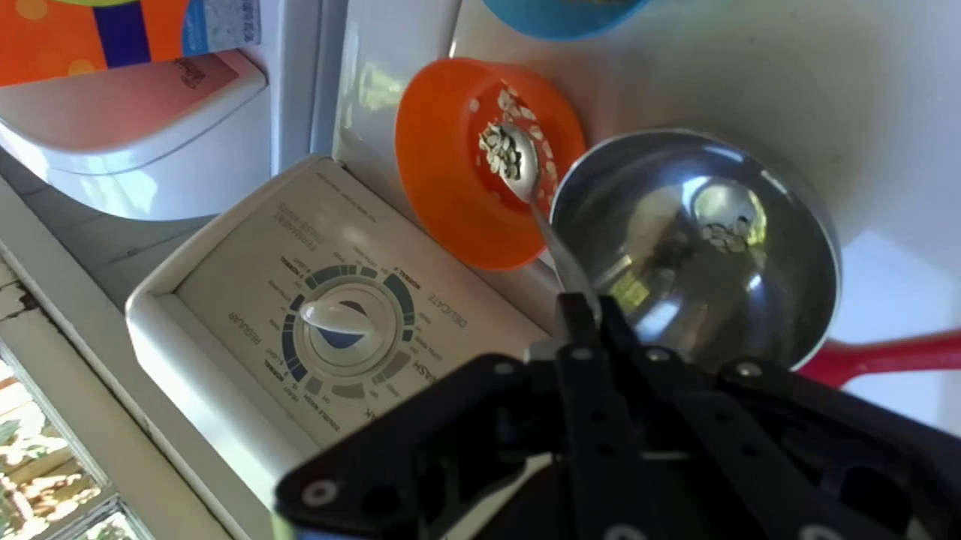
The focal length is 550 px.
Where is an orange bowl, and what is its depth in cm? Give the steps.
Location: (475, 218)
Edges: (442, 245), (517, 66)
Span in the image = sqrt((517 - 442)**2 + (245 - 66)**2) = 194 px
Actual span ~ 11.7 cm
Depth = focal length * actual span / span in the image = 550 * 11.7 / 194 = 33.2 cm
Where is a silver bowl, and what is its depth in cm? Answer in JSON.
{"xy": [688, 220], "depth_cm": 25.9}
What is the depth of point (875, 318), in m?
0.248
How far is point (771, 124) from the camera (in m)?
0.241
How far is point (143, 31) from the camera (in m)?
0.377
